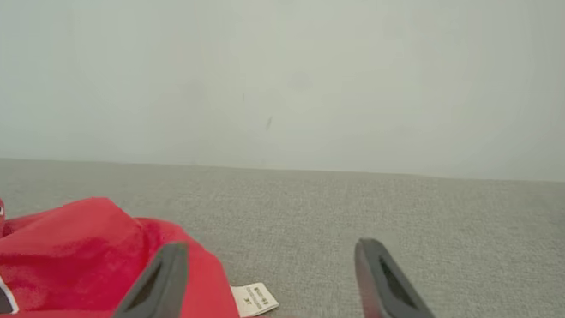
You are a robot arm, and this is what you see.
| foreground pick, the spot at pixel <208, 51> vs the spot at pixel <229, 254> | The spot at pixel <229, 254>. |
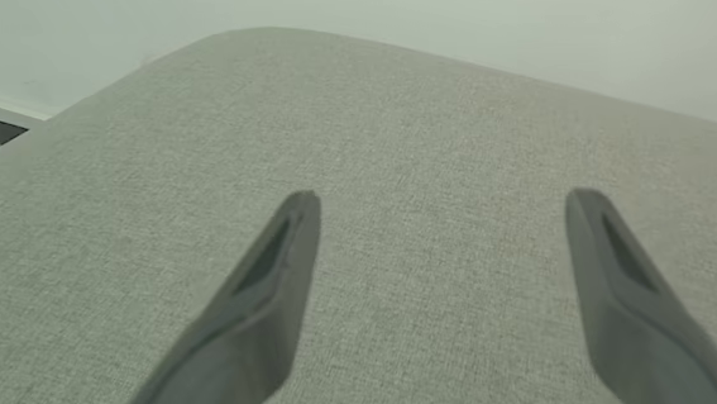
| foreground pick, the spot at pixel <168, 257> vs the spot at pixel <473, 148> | The spot at pixel <168, 257>. |
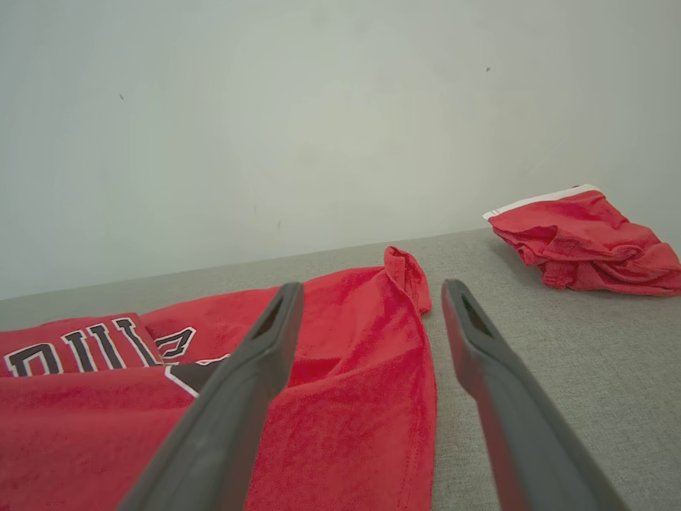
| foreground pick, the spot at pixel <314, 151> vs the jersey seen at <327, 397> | The jersey seen at <327, 397>. |
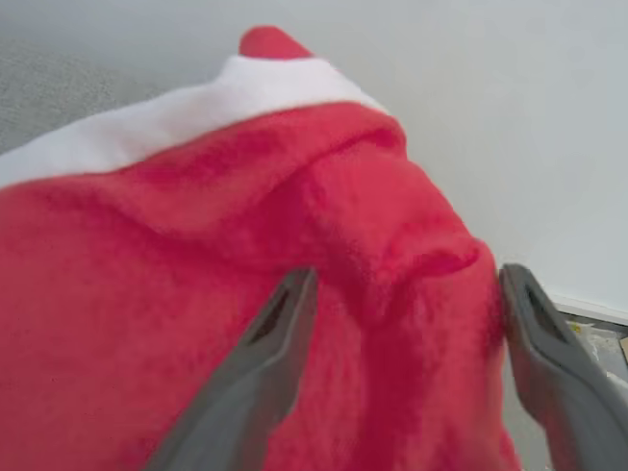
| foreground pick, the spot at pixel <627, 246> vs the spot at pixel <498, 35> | The spot at pixel <498, 35>. |
